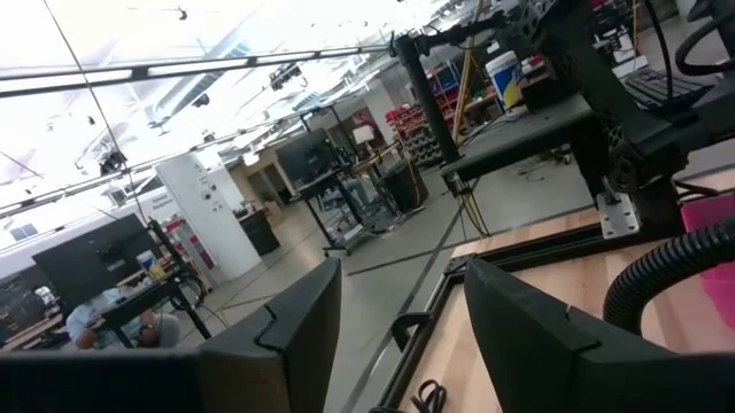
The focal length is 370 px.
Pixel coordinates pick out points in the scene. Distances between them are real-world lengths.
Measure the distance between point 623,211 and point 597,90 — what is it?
0.224 meters

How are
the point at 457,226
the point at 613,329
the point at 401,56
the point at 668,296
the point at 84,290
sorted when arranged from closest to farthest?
1. the point at 613,329
2. the point at 668,296
3. the point at 401,56
4. the point at 84,290
5. the point at 457,226

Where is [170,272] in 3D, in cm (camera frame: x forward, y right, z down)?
(266.8, -144.5, 45.1)

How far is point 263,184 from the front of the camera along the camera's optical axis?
215.56 inches

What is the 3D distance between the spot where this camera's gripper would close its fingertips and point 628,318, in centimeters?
20.4

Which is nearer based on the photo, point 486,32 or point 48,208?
point 486,32

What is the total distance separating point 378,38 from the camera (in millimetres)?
5104

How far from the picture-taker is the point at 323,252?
4591 mm

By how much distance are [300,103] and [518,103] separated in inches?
170.26

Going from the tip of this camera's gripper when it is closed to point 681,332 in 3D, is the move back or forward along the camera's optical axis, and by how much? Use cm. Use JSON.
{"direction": "forward", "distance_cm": 28.8}

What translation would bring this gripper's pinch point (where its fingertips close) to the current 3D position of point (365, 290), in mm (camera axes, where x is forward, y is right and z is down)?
(3135, -53, 685)

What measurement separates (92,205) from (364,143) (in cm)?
335.3

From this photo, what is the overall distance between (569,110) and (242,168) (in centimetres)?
507.3

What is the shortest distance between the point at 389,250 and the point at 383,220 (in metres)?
0.828

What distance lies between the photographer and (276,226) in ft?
18.435

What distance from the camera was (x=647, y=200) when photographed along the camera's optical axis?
54.5cm

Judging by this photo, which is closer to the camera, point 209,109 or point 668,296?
point 668,296

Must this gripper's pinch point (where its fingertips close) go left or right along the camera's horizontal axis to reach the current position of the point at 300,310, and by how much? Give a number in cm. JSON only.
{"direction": "left", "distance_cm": 2.4}

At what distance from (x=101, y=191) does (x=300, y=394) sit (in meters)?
5.385

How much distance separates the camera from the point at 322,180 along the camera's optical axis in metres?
4.234

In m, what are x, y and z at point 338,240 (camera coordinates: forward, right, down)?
(4.505, -0.392, 0.366)

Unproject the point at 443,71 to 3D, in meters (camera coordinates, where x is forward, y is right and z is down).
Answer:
(3.734, 0.736, -1.394)

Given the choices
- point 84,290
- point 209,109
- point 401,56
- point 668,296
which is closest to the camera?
point 668,296

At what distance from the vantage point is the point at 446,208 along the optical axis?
4244 mm

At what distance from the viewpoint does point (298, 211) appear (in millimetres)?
5682

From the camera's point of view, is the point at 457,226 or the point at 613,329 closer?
the point at 613,329

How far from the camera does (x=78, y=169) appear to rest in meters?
4.270
